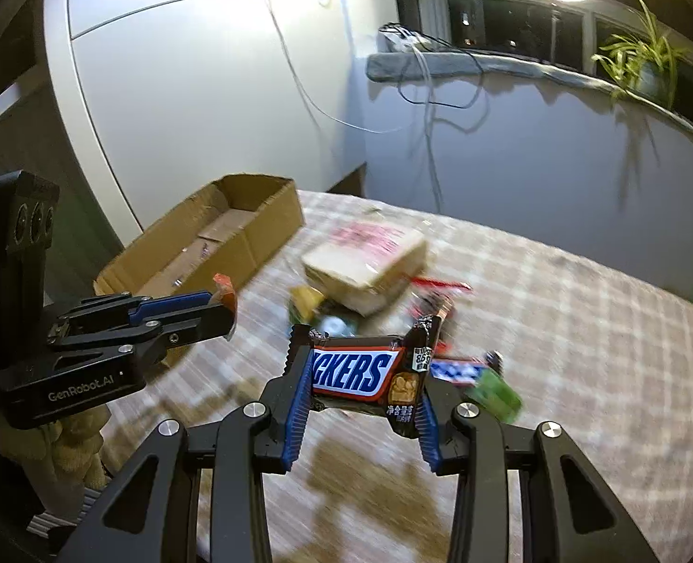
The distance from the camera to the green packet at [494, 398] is 16.3 centimetres.
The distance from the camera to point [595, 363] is 16.7 centimetres.
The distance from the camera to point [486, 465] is 5.1 centimetres.
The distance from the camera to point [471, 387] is 16.9 centimetres.
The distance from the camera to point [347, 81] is 60.9 centimetres.
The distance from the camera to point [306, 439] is 17.8 centimetres.
